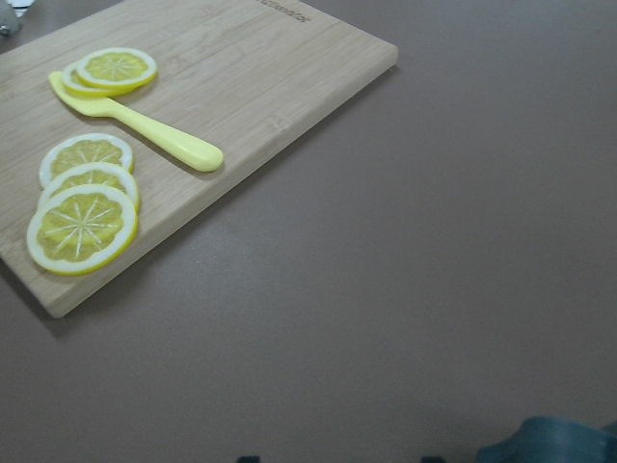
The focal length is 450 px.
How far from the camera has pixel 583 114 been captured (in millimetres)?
362

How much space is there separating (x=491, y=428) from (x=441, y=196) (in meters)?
0.15

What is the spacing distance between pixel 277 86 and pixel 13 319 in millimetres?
236

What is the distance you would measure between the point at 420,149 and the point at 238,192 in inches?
5.46

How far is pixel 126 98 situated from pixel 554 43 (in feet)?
1.27

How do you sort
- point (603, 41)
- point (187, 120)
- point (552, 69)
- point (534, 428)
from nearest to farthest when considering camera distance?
point (534, 428), point (187, 120), point (552, 69), point (603, 41)

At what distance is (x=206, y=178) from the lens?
0.945 feet

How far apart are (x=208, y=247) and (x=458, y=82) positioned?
25.8 cm

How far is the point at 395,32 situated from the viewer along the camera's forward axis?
42.9cm

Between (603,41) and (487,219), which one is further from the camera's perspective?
(603,41)

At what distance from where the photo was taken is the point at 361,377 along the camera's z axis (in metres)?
0.23

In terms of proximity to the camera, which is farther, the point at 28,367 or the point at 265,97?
the point at 265,97

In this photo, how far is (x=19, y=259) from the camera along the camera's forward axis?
24.9 cm

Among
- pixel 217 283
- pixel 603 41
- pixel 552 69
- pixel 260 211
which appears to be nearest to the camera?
pixel 217 283

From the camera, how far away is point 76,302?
247 millimetres

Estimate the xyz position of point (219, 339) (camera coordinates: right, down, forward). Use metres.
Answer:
(-0.049, 0.057, 0.243)

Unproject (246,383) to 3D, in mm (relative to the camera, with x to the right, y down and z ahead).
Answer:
(-32, 76, 229)

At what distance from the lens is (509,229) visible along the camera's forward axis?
29.2cm

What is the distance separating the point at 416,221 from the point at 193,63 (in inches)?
8.69

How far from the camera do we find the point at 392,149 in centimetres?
33.4

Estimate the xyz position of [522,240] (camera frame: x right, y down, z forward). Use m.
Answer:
(0.136, 0.004, 0.287)

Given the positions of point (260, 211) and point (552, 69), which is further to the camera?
point (552, 69)

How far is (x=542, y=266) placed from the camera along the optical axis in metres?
0.28
